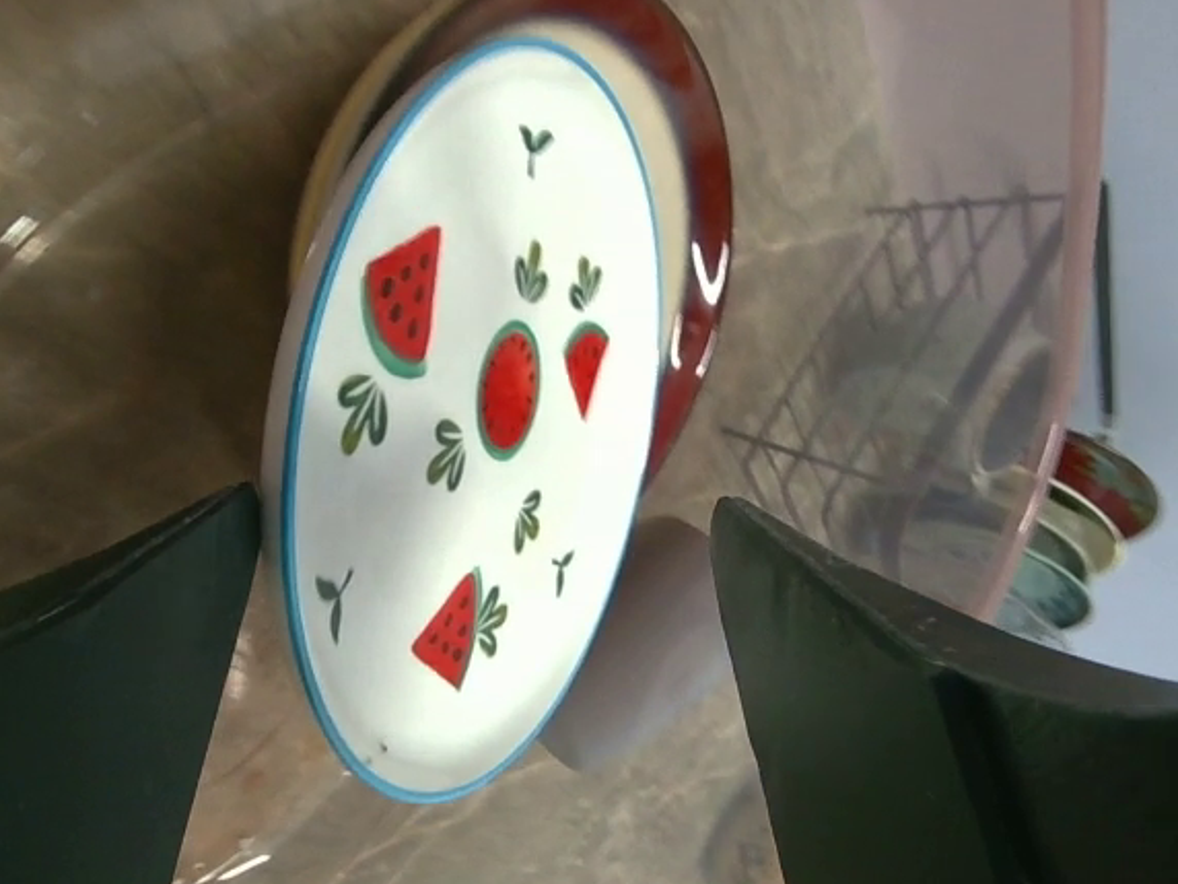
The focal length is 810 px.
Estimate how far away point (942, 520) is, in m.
0.344
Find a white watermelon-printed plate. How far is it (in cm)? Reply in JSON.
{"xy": [462, 409], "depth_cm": 21.3}
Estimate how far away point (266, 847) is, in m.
0.306
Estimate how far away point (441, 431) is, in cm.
20.6
